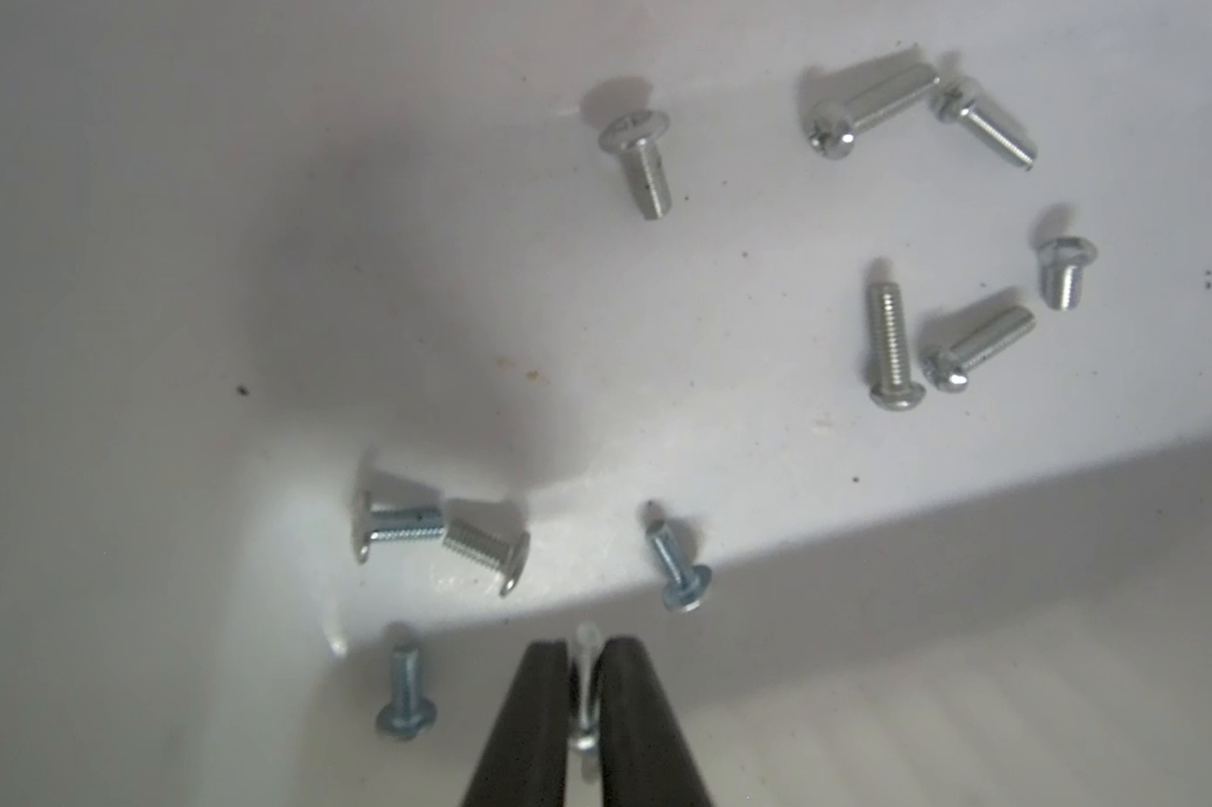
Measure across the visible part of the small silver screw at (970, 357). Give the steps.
True size ≈ 2.2 cm
Endpoints: (931, 380), (1034, 322)
Apparent size = sqrt((1034 - 931)^2 + (380 - 322)^2) = 118 px
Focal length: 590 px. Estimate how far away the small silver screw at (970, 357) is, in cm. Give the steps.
Depth = focal length * true size / apparent size = 590 * 2.2 / 118 = 11.0 cm
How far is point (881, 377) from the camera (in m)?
0.111
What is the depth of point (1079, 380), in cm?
11.8
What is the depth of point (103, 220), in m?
0.080
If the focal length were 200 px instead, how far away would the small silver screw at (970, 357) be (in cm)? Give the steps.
Depth = focal length * true size / apparent size = 200 * 2.2 / 118 = 3.7 cm
